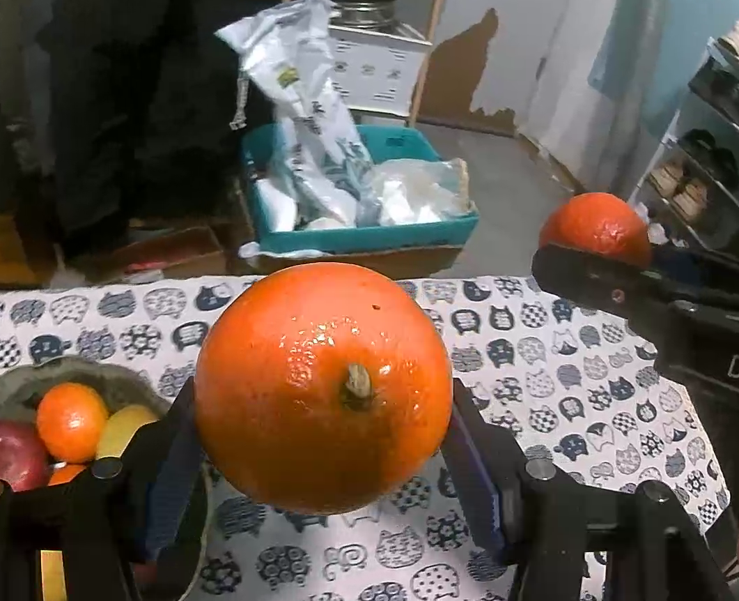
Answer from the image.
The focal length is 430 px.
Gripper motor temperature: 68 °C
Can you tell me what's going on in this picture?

A gripper holds a shiny round orange fruit or squash above a table with a patterned cloth and a bowl of fruit, with a bin and a shoe rack in the background.

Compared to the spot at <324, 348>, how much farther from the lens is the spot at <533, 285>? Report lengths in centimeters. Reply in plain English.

That's about 46.0 cm.

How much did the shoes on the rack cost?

I can't tell from a photo.

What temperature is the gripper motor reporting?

The gripper motor is reporting 68 °C.

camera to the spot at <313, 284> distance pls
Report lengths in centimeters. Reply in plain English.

9.1 cm, roughly.

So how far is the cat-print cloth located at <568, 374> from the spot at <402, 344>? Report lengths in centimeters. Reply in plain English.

Around 48.3 cm.

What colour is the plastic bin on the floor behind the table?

The plastic bin is teal.

